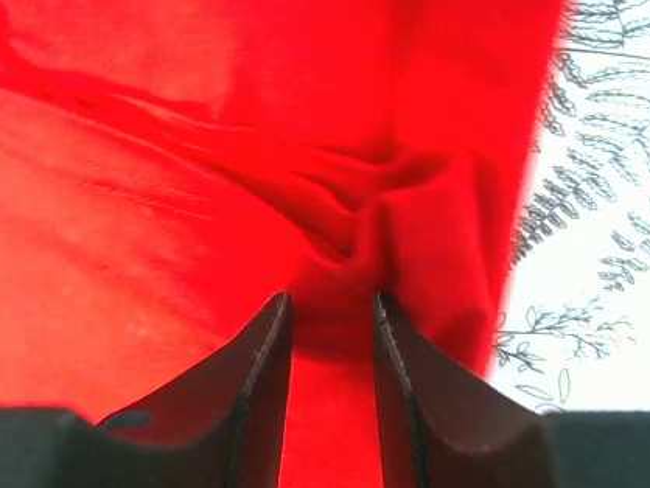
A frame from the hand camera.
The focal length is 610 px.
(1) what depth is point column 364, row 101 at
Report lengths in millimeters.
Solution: 131 mm
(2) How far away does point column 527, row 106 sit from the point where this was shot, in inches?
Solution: 4.8 in
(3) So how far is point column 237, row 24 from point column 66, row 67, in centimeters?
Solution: 5.0 cm
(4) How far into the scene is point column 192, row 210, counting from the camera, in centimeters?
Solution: 15.5 cm
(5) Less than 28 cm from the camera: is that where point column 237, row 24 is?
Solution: Yes
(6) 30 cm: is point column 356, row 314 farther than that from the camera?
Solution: No
